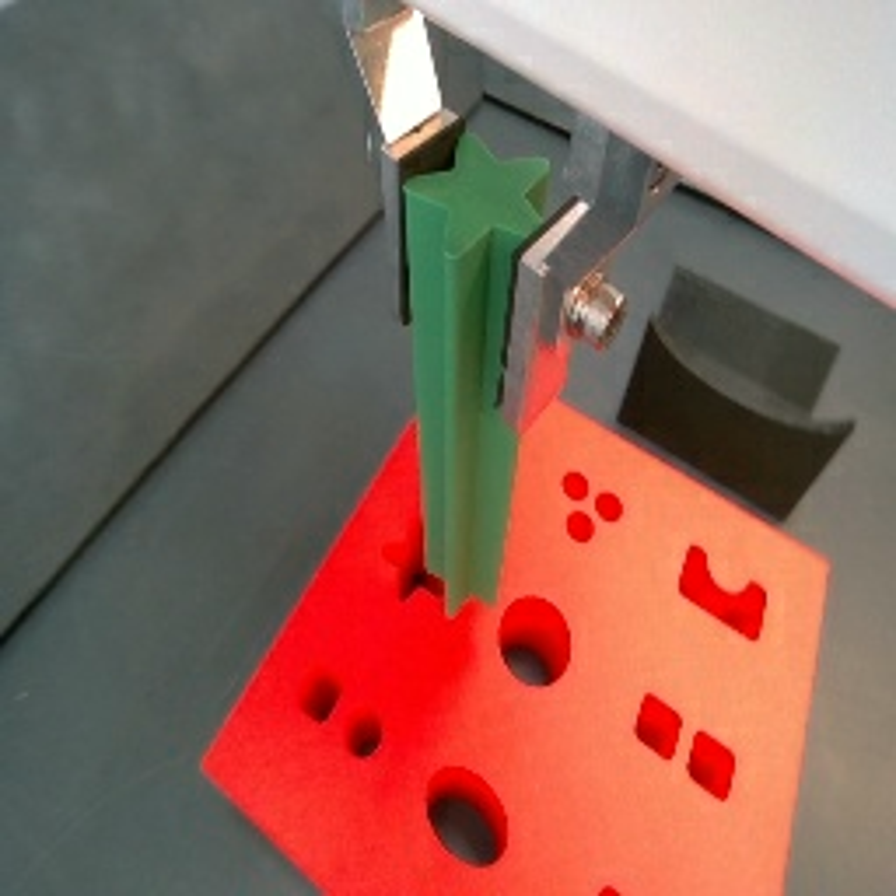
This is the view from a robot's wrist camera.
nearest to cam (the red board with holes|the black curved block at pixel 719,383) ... the red board with holes
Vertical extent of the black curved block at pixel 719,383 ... 6.3 cm
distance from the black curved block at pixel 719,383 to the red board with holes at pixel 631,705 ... 22.7 cm
